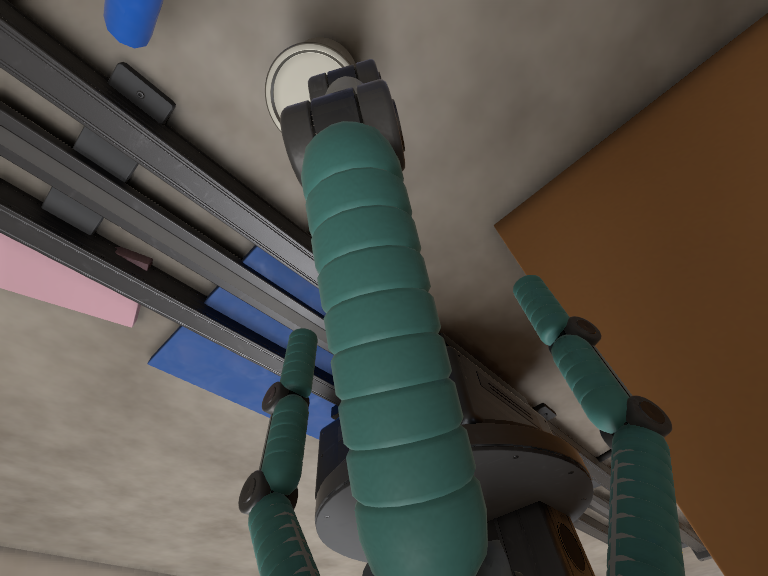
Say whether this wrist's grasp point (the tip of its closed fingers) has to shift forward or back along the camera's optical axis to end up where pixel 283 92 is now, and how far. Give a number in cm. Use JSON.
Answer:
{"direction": "forward", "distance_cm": 13.3}

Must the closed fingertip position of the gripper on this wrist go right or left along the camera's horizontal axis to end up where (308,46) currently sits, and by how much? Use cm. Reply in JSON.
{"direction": "left", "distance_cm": 6.7}

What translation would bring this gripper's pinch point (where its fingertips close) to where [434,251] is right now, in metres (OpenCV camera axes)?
(0.071, -0.042, 0.381)

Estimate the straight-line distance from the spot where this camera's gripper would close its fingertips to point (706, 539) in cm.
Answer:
25.1

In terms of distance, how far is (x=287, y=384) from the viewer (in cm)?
16.9

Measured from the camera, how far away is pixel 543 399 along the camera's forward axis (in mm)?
819

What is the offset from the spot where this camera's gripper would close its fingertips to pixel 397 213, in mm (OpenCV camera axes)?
(-5, 4, -126)

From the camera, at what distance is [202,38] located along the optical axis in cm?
37.7

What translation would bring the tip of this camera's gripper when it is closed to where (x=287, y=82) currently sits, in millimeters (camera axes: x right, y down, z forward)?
(-88, -159, 128)

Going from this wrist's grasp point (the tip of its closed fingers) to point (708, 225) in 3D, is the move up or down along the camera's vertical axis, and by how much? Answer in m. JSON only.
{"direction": "up", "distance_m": 0.040}

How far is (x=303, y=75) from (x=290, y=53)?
1.8 centimetres

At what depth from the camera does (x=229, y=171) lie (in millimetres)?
461

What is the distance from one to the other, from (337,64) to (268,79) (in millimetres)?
59

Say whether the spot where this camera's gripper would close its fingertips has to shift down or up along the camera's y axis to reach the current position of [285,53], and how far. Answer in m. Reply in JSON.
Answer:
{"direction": "up", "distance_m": 0.174}

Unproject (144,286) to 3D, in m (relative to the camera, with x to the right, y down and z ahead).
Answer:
(-0.341, -0.002, 0.513)

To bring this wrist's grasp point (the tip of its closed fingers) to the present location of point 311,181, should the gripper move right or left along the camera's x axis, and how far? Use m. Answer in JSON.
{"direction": "left", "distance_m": 0.017}

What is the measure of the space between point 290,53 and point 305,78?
2.0 centimetres

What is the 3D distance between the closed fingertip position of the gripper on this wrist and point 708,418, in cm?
24.7

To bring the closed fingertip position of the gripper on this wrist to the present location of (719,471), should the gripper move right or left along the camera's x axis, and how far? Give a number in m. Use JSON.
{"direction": "right", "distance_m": 0.204}

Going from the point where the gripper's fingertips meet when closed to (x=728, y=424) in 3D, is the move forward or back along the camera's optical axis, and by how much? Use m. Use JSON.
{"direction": "forward", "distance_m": 0.060}
